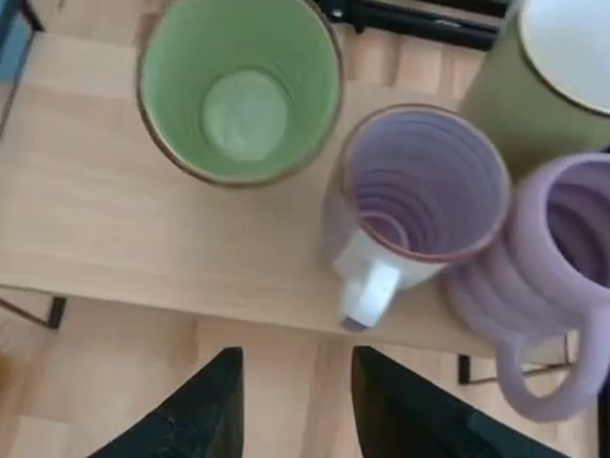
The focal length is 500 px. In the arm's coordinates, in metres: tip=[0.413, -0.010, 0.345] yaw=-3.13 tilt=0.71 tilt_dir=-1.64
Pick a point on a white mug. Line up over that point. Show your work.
White mug: pixel (606, 62)
Where the gripper would land: (239, 433)
Error right in the image: about 0.175 m
Error up in the image: about 0.172 m
Image right, in the arm's axes = (cos(yaw), sin(yaw)) = (cos(-3.13), sin(-3.13)) = (-1.000, -0.012)
Image up, in the arm's axes = (-sin(yaw), cos(yaw)) = (0.012, -1.000)
Move = error right * image right + error up * image up = 0.175 * (-1.000, -0.012) + 0.172 * (0.012, -1.000) = (-0.173, -0.174) m
New position = tip + move = (0.413, -0.010) + (-0.173, -0.174) = (0.240, -0.184) m
Distance to move = sqrt((-0.173)^2 + (-0.174)^2) = 0.245 m
Lined up to begin with (within 0.02 m)? 0.245 >= 0.02, so no
